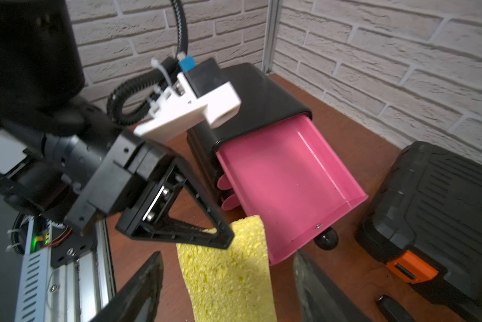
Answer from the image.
<question>the move, not forward, that aims the claw at the dark tool handle at (385, 306)?</question>
<answer>23 centimeters right, 21 centimeters down</answer>
<question>Distance between end-effector fingertips and the black tool case at (432, 215)?</question>
<answer>37 centimeters</answer>
<question>How far is the dark tool handle at (385, 306) beyond where the jaws currently end, along the gripper axis?</question>
<answer>8 centimeters</answer>
